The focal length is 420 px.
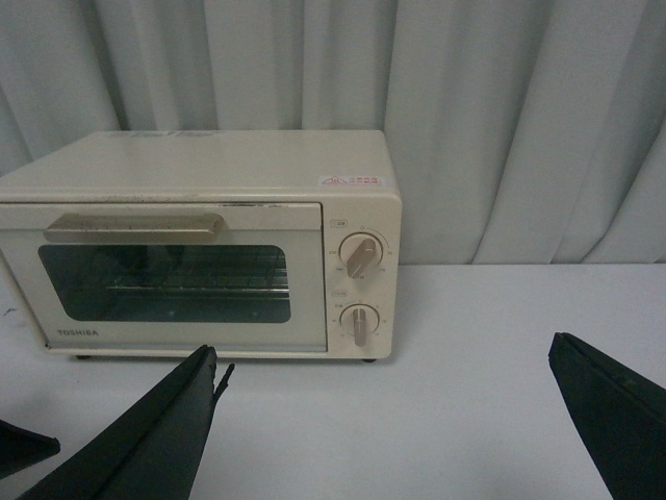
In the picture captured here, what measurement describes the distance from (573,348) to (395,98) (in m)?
0.42

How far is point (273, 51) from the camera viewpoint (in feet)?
1.46

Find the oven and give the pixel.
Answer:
(199,251)

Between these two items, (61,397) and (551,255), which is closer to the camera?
(61,397)

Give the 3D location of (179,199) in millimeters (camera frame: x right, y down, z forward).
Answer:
(-122, -44, 327)

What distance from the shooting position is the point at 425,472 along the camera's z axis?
1.136 ft

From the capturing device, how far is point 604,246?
1.926 ft

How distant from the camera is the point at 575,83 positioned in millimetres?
436

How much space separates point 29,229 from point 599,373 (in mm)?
418

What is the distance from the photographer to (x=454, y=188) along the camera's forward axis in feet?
1.77

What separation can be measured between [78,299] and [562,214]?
57.6 cm

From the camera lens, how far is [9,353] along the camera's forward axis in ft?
1.53

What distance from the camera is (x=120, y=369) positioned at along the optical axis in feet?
1.47

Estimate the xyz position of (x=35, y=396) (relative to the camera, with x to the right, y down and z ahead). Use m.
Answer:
(-0.303, 0.144, 0.417)

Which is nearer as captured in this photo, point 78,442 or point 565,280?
point 78,442

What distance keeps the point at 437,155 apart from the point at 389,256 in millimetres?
224

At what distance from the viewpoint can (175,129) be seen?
0.50 m
